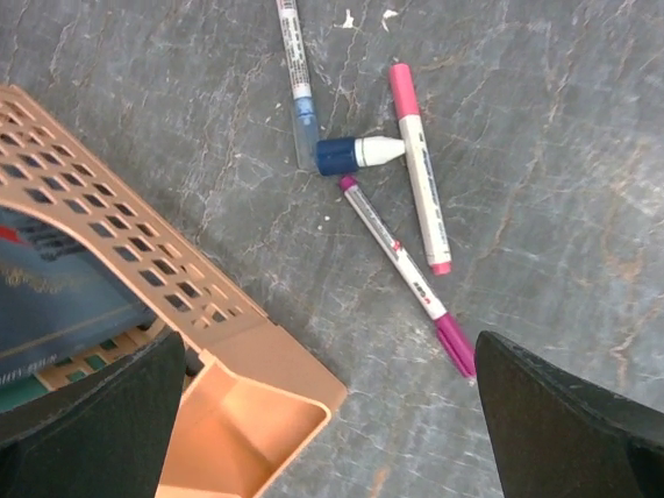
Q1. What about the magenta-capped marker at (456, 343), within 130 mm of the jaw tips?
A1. no

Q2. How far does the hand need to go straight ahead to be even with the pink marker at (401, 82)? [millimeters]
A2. roughly 189 mm

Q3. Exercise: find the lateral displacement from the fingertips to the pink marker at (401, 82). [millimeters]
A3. 41 mm right

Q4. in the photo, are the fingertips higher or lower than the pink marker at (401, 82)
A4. lower

